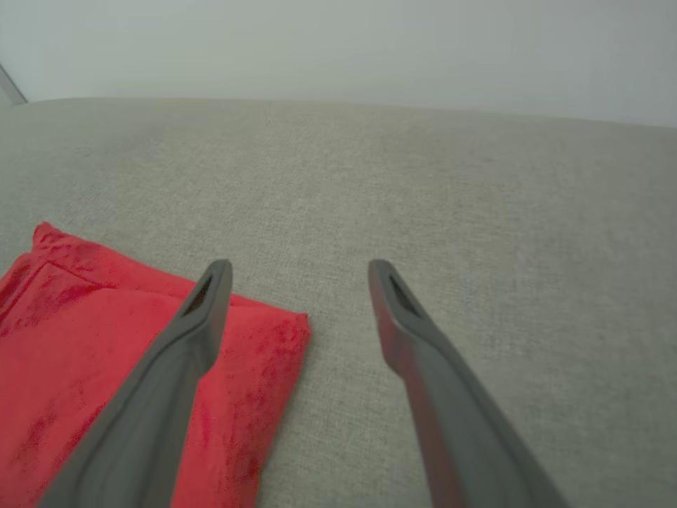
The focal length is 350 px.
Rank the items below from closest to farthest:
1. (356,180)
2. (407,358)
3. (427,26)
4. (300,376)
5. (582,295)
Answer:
(407,358)
(300,376)
(582,295)
(356,180)
(427,26)

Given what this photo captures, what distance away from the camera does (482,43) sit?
485mm

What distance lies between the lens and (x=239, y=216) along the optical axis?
0.280 metres

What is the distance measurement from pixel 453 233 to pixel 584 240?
0.088m

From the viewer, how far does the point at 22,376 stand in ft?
0.565

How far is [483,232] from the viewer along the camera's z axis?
26.5cm

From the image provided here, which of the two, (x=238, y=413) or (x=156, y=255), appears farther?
(x=156, y=255)

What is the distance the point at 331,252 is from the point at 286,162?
12.4 centimetres

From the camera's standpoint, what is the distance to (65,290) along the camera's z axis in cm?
21.4

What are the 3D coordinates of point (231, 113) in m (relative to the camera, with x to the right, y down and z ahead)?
(-0.131, -0.173, 0.412)

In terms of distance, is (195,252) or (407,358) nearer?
(407,358)

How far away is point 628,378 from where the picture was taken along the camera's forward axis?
19.8cm

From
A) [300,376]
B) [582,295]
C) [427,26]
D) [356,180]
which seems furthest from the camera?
[427,26]

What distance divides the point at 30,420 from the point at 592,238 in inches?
14.32

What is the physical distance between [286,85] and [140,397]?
0.616 meters

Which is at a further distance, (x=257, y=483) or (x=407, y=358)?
(x=257, y=483)

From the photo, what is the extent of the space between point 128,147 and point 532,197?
401mm

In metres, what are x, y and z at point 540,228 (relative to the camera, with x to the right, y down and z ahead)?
(0.145, -0.018, 0.267)

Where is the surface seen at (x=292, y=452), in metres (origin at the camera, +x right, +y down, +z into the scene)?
(-0.024, 0.103, 0.177)

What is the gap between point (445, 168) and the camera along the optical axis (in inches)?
12.45

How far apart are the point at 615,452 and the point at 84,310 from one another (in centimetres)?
30.3

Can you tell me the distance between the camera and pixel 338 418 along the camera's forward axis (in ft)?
0.608

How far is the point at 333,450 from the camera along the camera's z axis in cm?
17.7
